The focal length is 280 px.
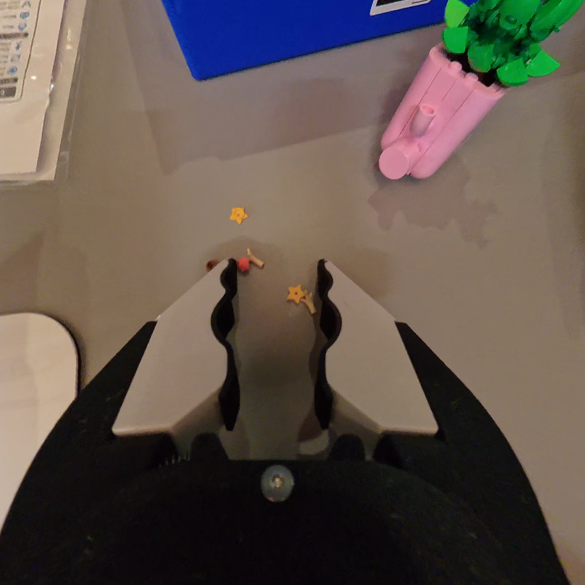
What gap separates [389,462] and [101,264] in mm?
163

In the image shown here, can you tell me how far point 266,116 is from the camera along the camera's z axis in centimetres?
17.4

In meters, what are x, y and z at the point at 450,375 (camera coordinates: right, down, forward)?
(0.043, 0.023, 0.077)

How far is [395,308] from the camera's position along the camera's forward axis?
0.496 feet

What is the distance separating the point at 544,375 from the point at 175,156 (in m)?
0.236

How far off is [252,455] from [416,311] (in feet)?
0.365

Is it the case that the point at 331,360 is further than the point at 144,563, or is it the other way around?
the point at 331,360

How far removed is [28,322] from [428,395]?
0.602 ft

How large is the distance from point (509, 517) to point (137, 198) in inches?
7.63

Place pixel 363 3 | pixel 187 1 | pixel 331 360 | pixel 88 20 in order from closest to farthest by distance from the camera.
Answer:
pixel 331 360
pixel 187 1
pixel 363 3
pixel 88 20

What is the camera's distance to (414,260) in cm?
15.8

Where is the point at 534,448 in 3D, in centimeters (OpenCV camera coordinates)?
(11.6, 7.5, 13.8)

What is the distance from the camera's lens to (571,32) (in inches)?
7.74

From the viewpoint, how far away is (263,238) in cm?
15.7

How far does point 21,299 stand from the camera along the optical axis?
14.3 centimetres

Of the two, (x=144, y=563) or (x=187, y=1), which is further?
(x=187, y=1)

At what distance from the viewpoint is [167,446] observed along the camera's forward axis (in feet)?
0.195

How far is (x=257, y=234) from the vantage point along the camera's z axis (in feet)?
0.516

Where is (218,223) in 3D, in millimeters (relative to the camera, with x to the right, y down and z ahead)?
(-43, -40, 158)

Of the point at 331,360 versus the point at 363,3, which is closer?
the point at 331,360

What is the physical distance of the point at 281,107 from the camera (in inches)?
6.93

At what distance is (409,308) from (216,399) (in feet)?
0.387

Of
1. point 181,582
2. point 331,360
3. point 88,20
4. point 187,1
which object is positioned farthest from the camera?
point 88,20
